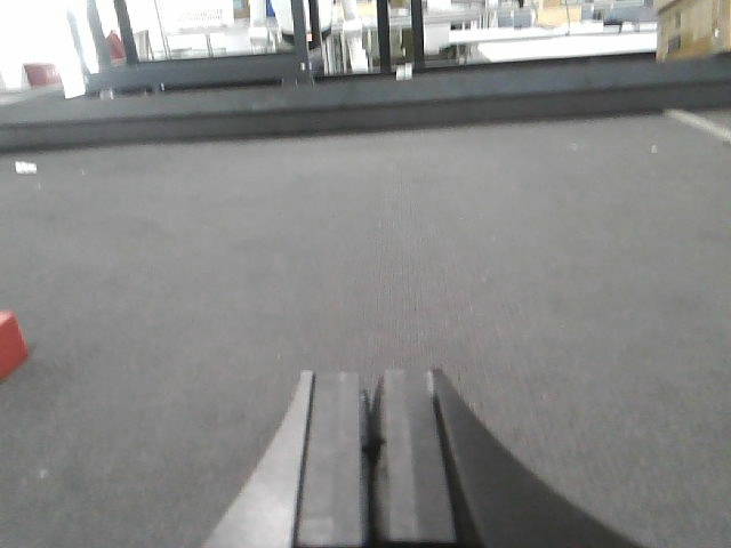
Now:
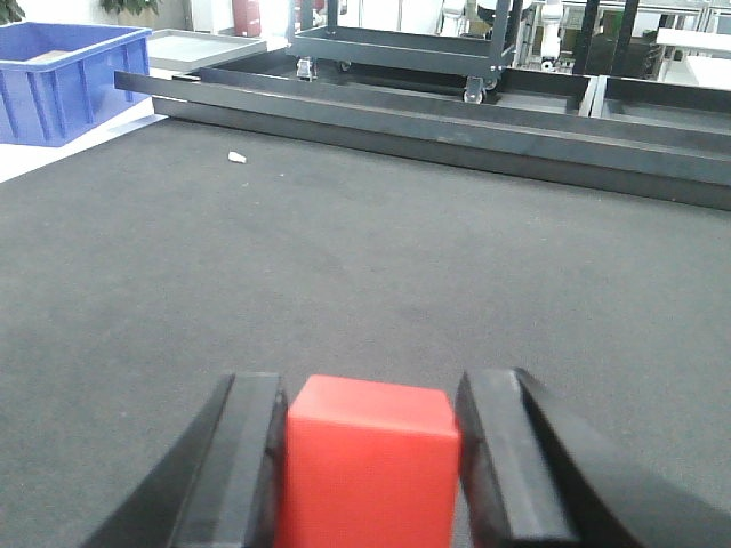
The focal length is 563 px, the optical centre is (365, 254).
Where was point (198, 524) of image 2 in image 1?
on the gripper
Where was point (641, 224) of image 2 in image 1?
[463, 140]
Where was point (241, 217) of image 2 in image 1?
[33, 213]
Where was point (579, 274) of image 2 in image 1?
[414, 182]
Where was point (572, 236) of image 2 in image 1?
[402, 160]
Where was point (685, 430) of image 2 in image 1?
[540, 264]
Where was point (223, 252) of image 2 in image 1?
[9, 245]
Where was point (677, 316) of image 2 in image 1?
[511, 191]
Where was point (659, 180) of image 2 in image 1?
[470, 104]
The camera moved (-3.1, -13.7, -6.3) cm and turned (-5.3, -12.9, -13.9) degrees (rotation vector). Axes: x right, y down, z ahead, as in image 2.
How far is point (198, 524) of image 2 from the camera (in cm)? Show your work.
Match in image 1: it moves with the camera, so can't triangulate
Depth by eye ≈ 7.2 cm
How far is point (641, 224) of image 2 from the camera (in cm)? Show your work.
Match in image 1: (463, 140)
Lens distortion: small
Corrected for the turn = (463, 140) rotated by (5.3, 12.9, 13.9) degrees = (639, 120)
Disparity in y = 120 - 224 = -104 px
Pixels from centre = 120 - 254 = -134 px
Depth = (focal length · move down - pixels from centre · move ahead) / disparity = (563 · (-13.7) - (-134) · (-6.3)) / (-104) = (-7713.1 - 844.2) / (-104) = -8557.3 / (-104) = 82.3 cm
